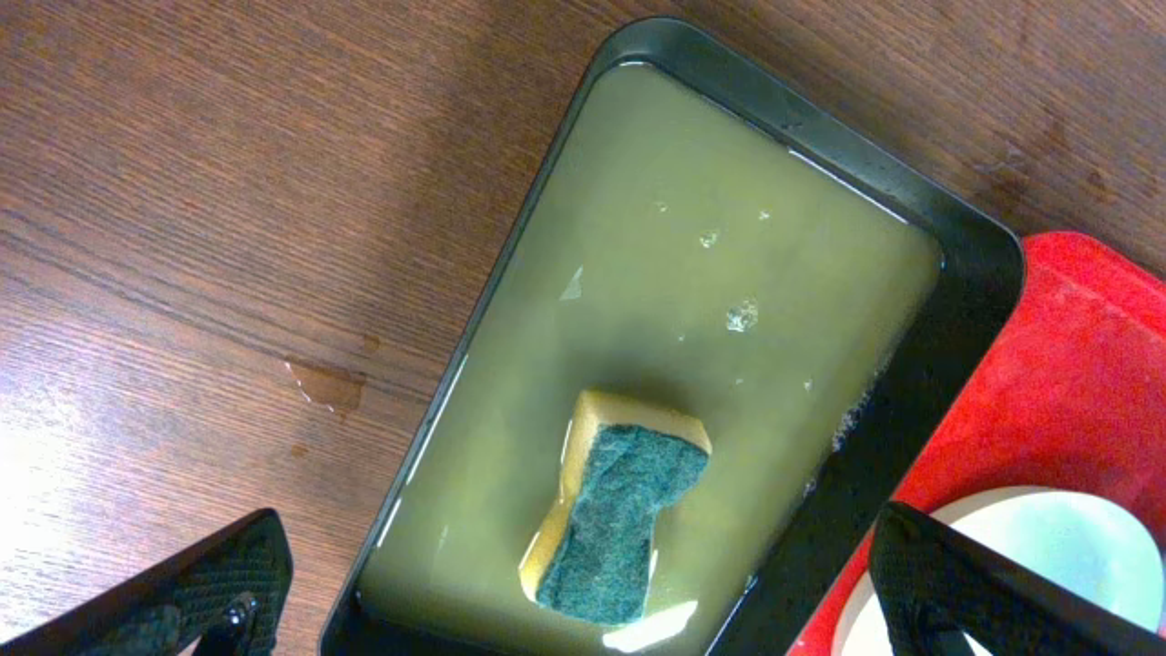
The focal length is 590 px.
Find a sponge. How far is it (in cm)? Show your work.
Location: (638, 449)
Endpoints: (577, 616), (651, 405)
Size in the image = √((651 - 577)² + (616 - 405)²) = 224 px
True size ≈ 9.3 cm
Depth = focal length · true size / size in the image = 590 · 9.3 / 224 = 24.5 cm
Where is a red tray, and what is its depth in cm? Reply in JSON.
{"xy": [1053, 425], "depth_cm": 29.8}
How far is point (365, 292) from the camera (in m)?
0.228
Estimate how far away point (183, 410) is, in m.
0.229
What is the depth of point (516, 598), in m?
0.272
